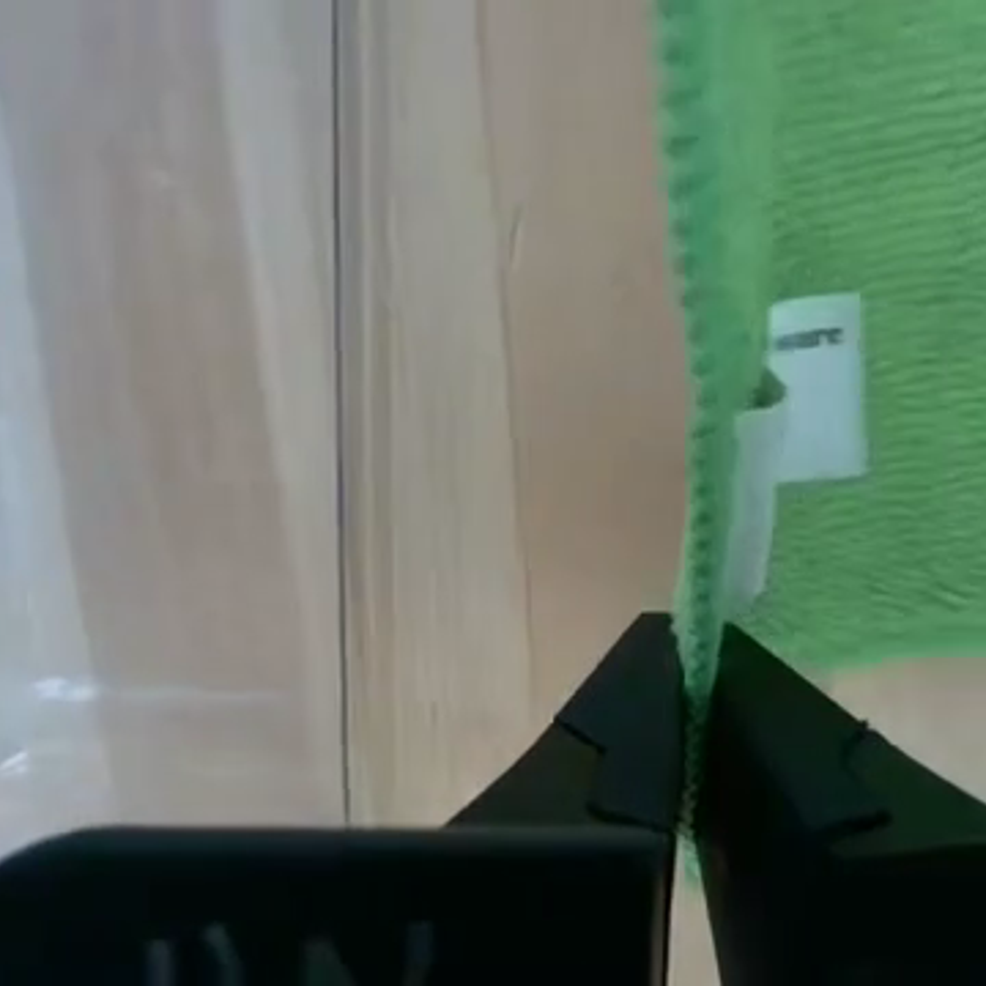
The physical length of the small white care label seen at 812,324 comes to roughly 2.5 centimetres.
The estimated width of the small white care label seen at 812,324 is 1.0 centimetres.
